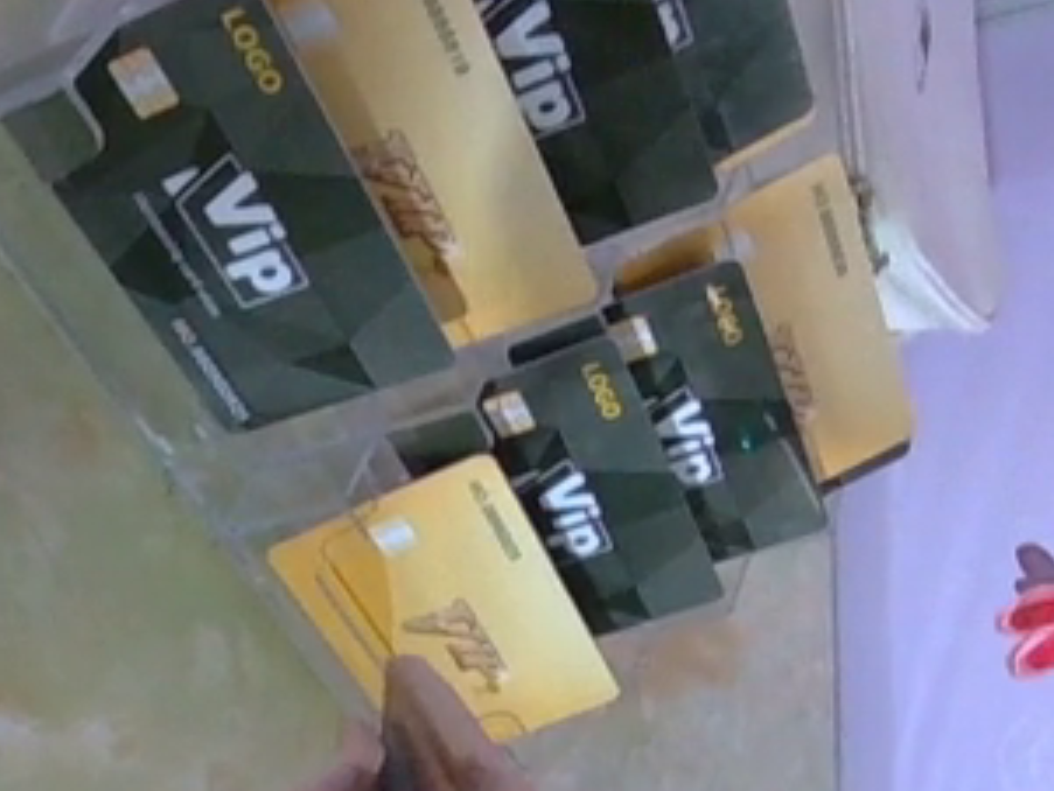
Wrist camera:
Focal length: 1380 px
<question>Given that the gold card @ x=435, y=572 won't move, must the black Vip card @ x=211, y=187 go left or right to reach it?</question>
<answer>right</answer>
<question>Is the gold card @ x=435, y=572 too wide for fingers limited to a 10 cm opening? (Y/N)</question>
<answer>N</answer>
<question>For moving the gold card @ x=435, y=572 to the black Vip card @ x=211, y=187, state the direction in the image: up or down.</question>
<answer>up</answer>
